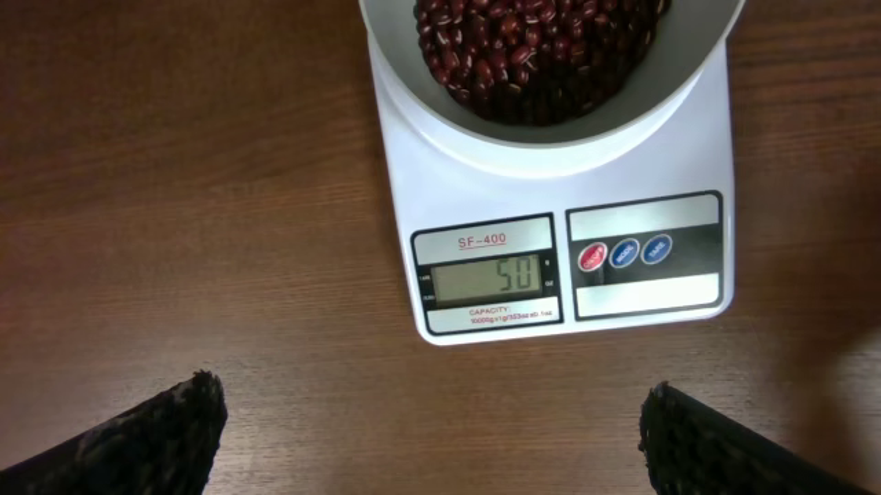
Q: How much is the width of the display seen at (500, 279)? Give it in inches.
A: about 0.8 inches
